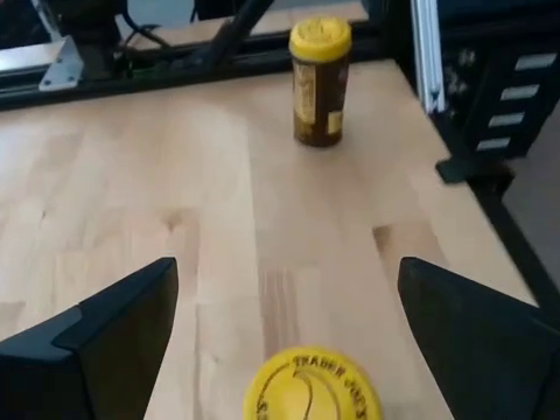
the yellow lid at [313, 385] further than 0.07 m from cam yes
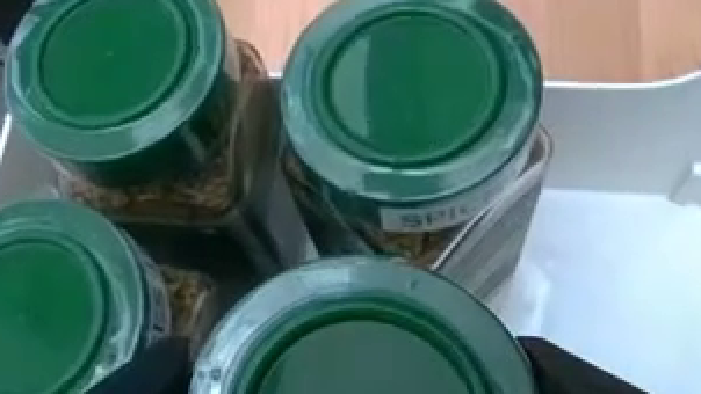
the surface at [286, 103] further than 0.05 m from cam yes
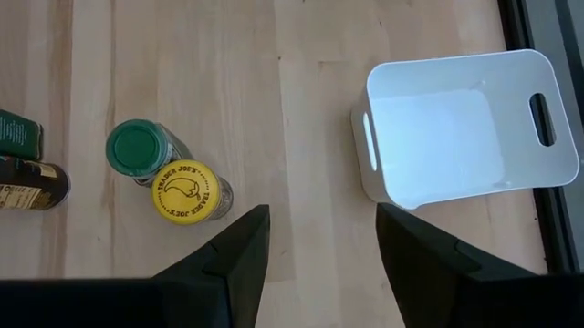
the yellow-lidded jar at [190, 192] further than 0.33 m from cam no
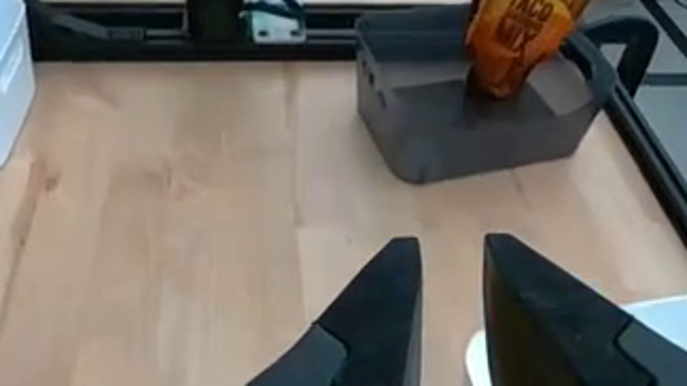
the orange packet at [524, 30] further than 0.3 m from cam yes
